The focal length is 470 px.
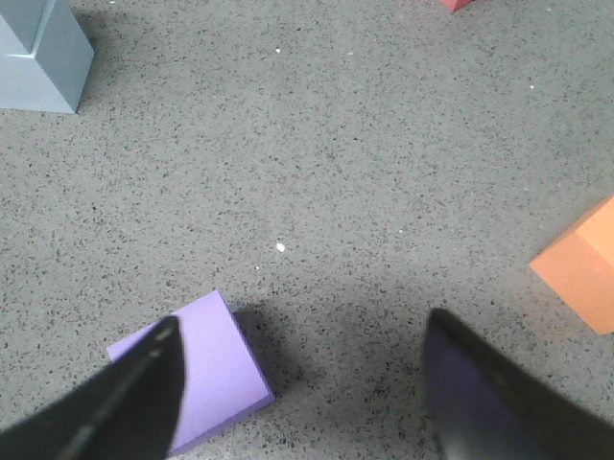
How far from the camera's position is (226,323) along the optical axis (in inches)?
9.49

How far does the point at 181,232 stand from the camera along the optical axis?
324mm

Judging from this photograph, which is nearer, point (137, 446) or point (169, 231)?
point (137, 446)

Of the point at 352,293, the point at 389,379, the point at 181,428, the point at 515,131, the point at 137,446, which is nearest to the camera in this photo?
the point at 137,446

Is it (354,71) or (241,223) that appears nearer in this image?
(241,223)

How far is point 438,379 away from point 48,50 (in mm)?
330

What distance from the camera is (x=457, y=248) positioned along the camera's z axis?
12.67 inches

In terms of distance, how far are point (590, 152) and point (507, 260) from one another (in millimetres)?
112

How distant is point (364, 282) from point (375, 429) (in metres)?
0.246

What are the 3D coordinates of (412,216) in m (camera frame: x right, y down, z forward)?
(0.076, -0.002, 0.331)

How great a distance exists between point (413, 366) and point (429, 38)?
10.32 inches

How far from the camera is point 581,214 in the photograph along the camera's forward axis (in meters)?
0.332

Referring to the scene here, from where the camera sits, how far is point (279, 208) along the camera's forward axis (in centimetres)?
33.2

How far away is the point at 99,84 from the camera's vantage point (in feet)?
1.216

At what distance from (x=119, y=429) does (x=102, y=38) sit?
0.385 m

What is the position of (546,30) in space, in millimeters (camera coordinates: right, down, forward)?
(202, -157, 397)

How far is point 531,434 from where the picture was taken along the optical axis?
0.068 metres

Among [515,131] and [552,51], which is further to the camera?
[552,51]

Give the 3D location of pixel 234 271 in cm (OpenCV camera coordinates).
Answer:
(-4.6, 3.5, 31.4)

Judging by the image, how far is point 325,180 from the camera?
0.341m

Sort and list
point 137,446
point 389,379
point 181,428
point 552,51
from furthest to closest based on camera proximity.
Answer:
point 552,51
point 389,379
point 181,428
point 137,446

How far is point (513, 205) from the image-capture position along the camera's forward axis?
0.335 metres

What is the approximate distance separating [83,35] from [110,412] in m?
0.361
